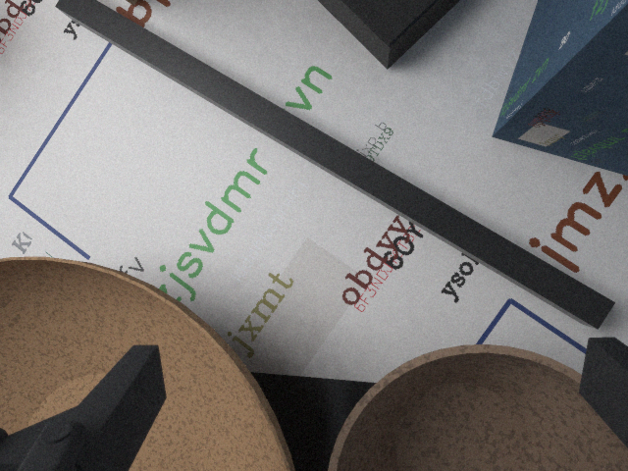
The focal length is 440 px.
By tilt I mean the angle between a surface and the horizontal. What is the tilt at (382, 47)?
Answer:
roughly 89°
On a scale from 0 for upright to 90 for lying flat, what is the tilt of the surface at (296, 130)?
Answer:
roughly 90°
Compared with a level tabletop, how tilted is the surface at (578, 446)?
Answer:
roughly 61°
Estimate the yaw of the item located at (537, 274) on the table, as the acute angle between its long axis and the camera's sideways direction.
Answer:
roughly 32°
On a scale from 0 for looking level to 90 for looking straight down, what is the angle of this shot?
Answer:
roughly 82°
